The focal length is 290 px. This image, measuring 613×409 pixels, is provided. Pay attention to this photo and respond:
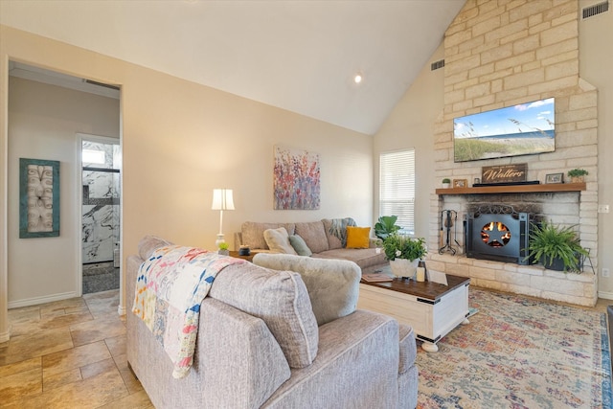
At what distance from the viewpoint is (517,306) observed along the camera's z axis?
3.40 meters

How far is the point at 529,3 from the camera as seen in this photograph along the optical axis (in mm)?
4234

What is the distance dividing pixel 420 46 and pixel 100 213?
711 centimetres

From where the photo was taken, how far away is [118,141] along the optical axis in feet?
13.3

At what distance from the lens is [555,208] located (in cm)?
399

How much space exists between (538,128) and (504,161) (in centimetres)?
60

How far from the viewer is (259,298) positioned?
0.98 m

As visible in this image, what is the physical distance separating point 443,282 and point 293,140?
3.26 meters

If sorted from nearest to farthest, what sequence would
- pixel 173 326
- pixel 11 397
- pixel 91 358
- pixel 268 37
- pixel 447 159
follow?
pixel 173 326
pixel 11 397
pixel 91 358
pixel 268 37
pixel 447 159

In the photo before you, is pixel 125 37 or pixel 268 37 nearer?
pixel 125 37

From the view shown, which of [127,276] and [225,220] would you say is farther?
[225,220]

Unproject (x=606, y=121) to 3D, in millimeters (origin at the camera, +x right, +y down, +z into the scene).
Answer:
(3813, -1058, 3691)

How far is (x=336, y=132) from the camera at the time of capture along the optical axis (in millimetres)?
5656

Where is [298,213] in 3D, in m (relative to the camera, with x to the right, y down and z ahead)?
(-0.14, 0.15, 5.00)

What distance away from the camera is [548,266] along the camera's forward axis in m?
3.73

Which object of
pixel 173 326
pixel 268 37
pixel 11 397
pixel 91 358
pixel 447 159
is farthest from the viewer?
pixel 447 159

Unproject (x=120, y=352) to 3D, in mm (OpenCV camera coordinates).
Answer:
(-1521, 1212, 2373)

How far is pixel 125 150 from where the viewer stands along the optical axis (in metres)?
3.16

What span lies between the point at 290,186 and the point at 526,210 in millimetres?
3533

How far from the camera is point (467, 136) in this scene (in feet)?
15.6

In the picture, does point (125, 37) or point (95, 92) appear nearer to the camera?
point (125, 37)

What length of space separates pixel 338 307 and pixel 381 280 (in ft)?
4.88

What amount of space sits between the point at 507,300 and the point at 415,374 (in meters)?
2.72
